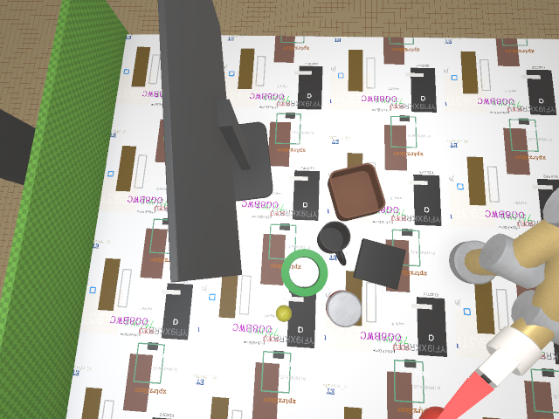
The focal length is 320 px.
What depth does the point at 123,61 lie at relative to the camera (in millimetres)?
960

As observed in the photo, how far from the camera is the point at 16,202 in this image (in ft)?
5.784

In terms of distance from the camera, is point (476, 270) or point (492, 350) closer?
point (492, 350)

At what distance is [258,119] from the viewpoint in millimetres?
905

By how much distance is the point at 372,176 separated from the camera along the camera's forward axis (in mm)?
830

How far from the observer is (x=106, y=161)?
0.903 meters

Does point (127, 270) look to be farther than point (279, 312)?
Yes

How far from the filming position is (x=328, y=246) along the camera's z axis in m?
0.825

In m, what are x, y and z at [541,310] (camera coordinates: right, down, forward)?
(0.519, 0.199, 0.628)

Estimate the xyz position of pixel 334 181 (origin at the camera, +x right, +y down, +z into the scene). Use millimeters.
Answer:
(150, -77, 858)

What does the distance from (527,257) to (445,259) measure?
0.739ft

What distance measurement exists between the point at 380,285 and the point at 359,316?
0.310ft

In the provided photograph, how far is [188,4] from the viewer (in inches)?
18.96

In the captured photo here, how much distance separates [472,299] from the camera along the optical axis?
788 mm

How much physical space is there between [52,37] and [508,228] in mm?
2538

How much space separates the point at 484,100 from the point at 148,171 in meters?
0.959

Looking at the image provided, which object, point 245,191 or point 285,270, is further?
point 245,191
